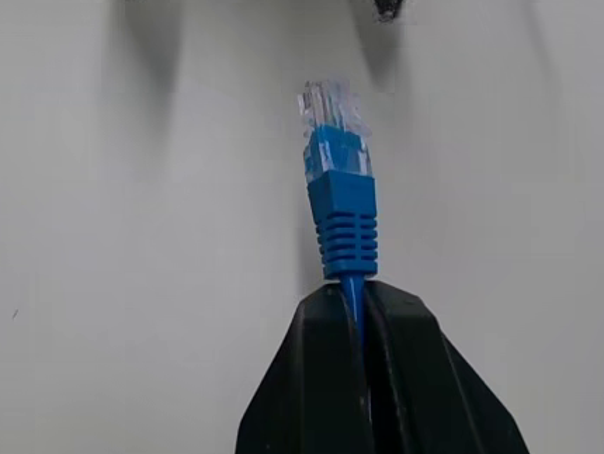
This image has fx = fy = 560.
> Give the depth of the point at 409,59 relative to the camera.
0.202 meters.
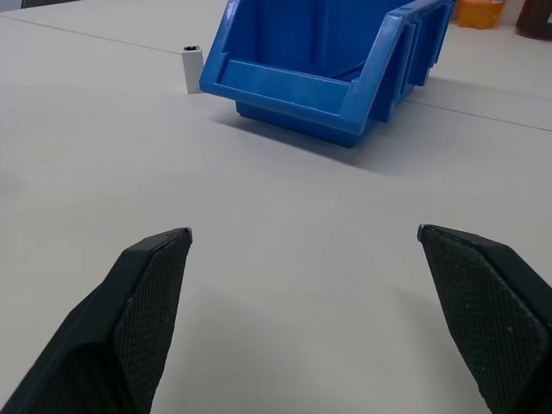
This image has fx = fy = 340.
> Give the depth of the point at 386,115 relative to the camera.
0.225 meters.
